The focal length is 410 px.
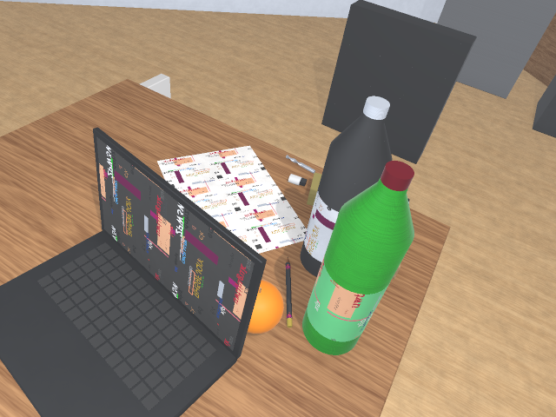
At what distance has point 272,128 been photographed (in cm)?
259.3

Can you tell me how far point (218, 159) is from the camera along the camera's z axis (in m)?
0.888

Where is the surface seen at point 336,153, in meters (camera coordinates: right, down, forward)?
(0.078, -0.074, 0.549)

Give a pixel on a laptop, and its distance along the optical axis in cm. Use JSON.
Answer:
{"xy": [131, 303], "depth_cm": 60.0}

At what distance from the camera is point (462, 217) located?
222.4 cm

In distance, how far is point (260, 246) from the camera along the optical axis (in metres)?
0.729

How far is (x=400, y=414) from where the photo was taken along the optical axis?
142.1 cm

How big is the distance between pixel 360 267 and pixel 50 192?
0.591 metres

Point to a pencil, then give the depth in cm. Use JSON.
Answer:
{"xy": [288, 294], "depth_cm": 65.4}

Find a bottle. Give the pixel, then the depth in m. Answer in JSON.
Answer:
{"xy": [360, 261], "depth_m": 0.457}

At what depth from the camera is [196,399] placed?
1.720 ft

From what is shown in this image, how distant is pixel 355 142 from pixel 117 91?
0.733m

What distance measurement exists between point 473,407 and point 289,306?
3.994 feet

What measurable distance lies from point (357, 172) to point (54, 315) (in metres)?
0.458

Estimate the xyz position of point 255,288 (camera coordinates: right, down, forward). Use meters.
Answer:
(-0.025, 0.092, 0.471)

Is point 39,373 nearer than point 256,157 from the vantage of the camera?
Yes

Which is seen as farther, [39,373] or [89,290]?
[89,290]

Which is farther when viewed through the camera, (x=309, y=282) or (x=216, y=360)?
(x=309, y=282)

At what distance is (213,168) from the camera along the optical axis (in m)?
0.865

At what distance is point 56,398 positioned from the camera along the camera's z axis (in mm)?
496
